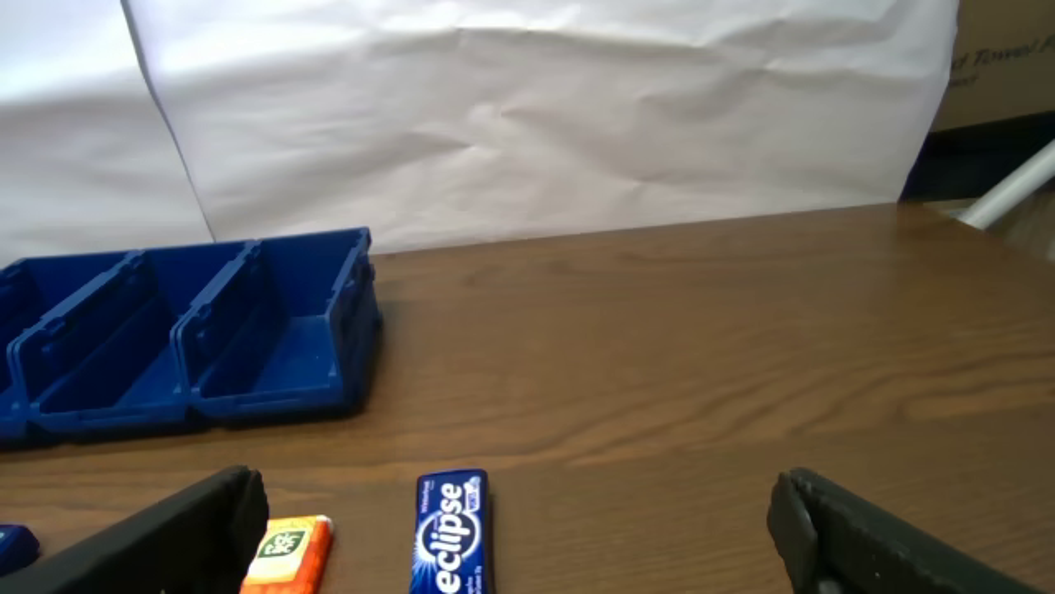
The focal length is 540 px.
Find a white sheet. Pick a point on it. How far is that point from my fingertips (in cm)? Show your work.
Where the fingertips would meet: at (526, 468), depth ≈ 9.9 cm
White sheet: at (528, 114), depth ≈ 56.3 cm
Forward = object depth − fingertip depth = 56.3 − 9.9 = 46.4 cm
Right of the fingertips ≈ 0.4 cm
Down from the fingertips ≈ -22.6 cm
Straight-line distance = √(forward² + right² + down²) = √(46.4² + 0.4² + (-22.6)²) = 51.6 cm
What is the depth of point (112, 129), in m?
0.53
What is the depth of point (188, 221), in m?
0.58
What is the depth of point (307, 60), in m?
0.52
